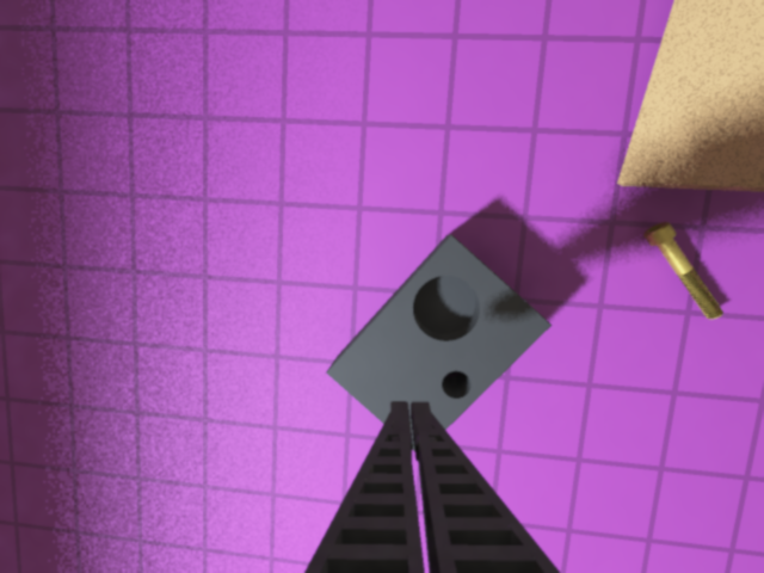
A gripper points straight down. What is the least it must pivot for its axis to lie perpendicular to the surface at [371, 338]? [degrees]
0 deg
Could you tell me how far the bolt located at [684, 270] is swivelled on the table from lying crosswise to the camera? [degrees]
54 deg
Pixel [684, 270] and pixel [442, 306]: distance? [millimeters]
125mm
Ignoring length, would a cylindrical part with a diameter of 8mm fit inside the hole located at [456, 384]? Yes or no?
yes
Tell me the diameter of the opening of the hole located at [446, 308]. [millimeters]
33mm
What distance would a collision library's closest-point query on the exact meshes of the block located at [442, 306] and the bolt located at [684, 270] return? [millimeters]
68mm
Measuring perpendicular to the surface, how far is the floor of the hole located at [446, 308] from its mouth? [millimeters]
15mm
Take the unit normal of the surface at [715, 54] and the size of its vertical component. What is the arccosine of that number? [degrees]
47 deg
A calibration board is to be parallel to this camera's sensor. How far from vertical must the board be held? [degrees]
81 deg
